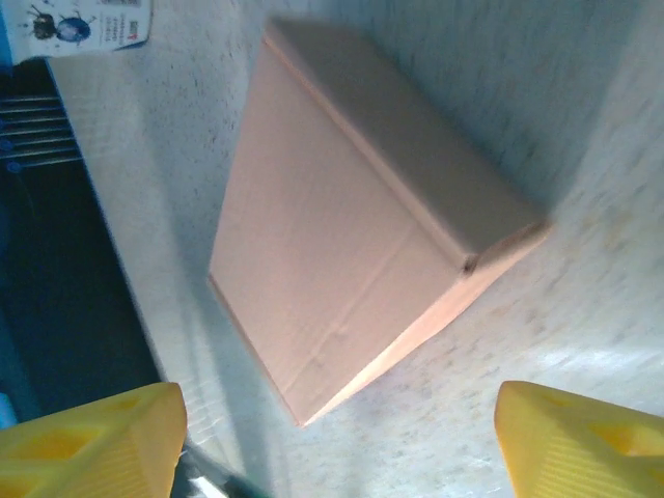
**how far away is point (x=570, y=474) from point (x=117, y=63)
A: 0.261 metres
B: 1.397 metres
C: 0.799 metres
D: 0.456 metres**
D

**Find the distance between point (x=321, y=463) and the camera.
A: 0.295 metres
B: 0.469 metres**
A

**Give me the range from the camera to point (x=570, y=474).
A: 0.064 metres
B: 0.125 metres
C: 0.243 metres**
A

**Guess how far point (x=117, y=63) is from the lens.
A: 0.183 metres
B: 0.087 metres
C: 0.384 metres**
C

**point (x=486, y=264) further from lens than point (x=367, y=332)
A: No
B: Yes**
A

**Who is nearer to the camera, point (x=126, y=366) or point (x=380, y=295)?
A: point (x=380, y=295)
B: point (x=126, y=366)**
A

**Point (x=126, y=366) from point (x=367, y=332), distance?
A: 0.317 metres
B: 0.149 metres
C: 0.675 metres**
C

**Determine the distance from point (x=486, y=264) to point (x=380, y=295).
A: 0.034 metres
B: 0.056 metres
C: 0.020 metres**
A

